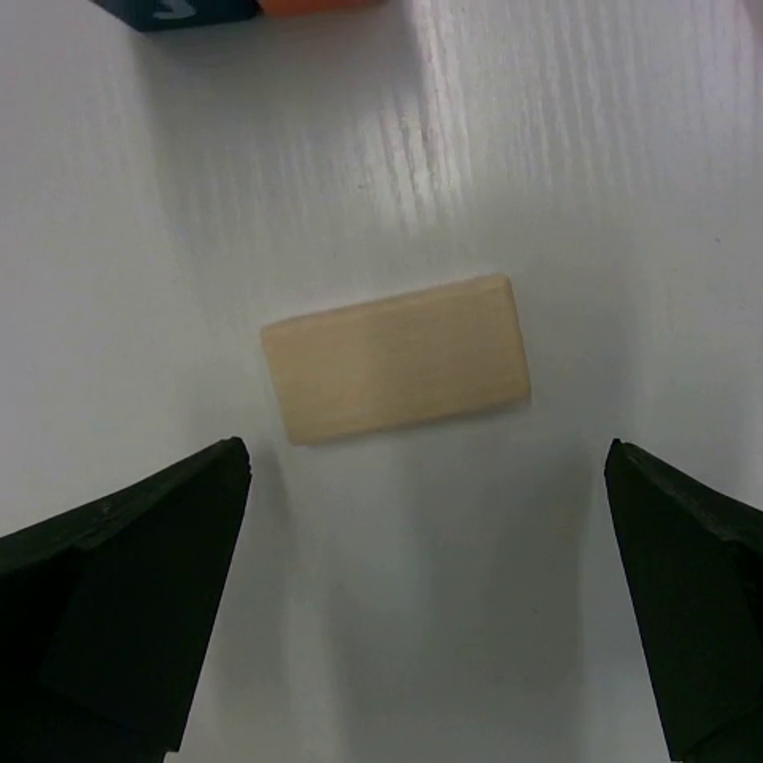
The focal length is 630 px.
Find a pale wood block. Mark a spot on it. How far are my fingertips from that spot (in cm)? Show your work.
Where the fingertips would meet: at (426, 460), depth ~ 14.9 cm
Pale wood block: at (436, 353), depth ~ 14.6 cm
Ahead = object depth - fingertip depth = 14.6 - 14.9 = -0.3 cm
Right of the fingertips ~ 0.3 cm
Down from the fingertips ~ -2.5 cm
Straight-line distance = sqrt(ahead**2 + right**2 + down**2) = sqrt((-0.3)**2 + 0.3**2 + (-2.5)**2) = 2.5 cm
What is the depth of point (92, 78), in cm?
14.5
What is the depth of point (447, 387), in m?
0.147
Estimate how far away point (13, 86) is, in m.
0.146
